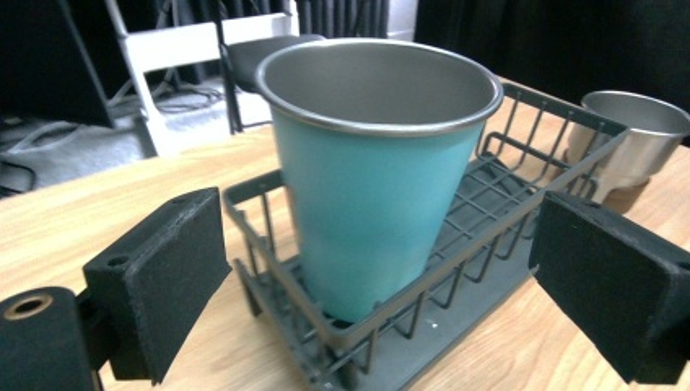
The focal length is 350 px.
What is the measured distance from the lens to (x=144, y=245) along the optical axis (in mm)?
65

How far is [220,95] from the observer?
191.5 centimetres

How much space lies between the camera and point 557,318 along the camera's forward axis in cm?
23.0

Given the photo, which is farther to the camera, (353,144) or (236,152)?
(236,152)

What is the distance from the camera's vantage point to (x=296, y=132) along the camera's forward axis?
106mm

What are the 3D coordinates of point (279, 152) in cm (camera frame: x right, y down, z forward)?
(-2.4, -1.6, 12.7)

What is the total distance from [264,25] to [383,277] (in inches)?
70.33

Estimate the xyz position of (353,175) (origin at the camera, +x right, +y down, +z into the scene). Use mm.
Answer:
(3, -6, 107)

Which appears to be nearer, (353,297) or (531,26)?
(353,297)

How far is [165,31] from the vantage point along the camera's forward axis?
147.4cm

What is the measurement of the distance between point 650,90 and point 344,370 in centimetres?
131.6

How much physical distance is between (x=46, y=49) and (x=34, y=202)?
1.332 m

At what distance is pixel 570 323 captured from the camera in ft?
0.746

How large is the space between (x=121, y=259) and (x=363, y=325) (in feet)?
0.245

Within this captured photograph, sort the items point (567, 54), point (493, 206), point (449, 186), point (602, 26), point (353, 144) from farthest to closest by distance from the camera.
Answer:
point (567, 54) > point (602, 26) > point (493, 206) > point (449, 186) > point (353, 144)

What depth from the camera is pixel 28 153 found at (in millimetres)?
1477

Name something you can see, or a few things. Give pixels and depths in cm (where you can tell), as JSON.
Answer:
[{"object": "steel cup", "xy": [632, 142]}, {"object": "teal cup", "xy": [378, 175], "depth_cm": 10.6}]

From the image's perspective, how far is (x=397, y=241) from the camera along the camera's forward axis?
0.131 meters
